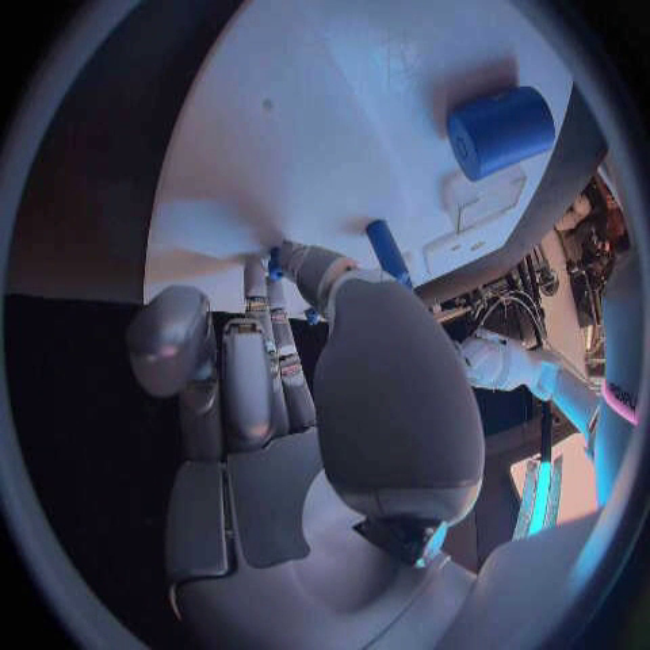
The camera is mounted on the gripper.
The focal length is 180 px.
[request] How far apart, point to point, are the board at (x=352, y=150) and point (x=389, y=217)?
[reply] 65 millimetres
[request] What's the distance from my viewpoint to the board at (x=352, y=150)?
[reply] 78 millimetres
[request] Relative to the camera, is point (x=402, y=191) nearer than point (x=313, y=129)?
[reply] no
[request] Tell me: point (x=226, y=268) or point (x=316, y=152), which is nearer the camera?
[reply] point (x=316, y=152)
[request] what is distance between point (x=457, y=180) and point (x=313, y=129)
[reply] 114 millimetres
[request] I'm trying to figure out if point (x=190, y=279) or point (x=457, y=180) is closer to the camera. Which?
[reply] point (x=457, y=180)
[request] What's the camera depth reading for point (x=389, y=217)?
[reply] 130 millimetres
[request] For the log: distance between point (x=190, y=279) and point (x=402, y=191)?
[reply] 174 millimetres
